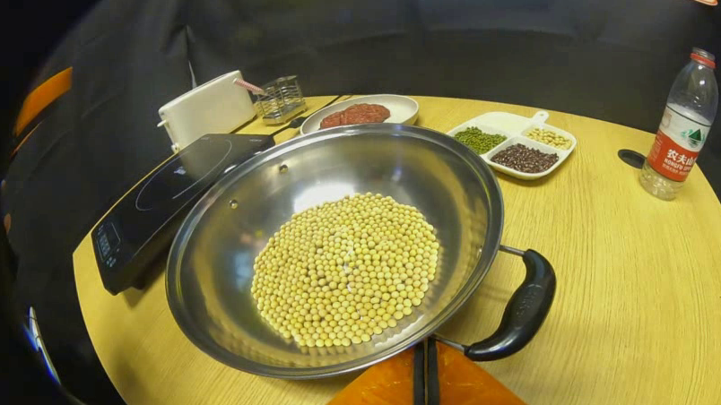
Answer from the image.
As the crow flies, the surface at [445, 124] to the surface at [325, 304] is 38.8 centimetres.
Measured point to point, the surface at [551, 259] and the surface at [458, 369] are 16.0 centimetres apart.
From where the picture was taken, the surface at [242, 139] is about 44.3 centimetres away.
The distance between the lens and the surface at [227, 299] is 21.0 centimetres.
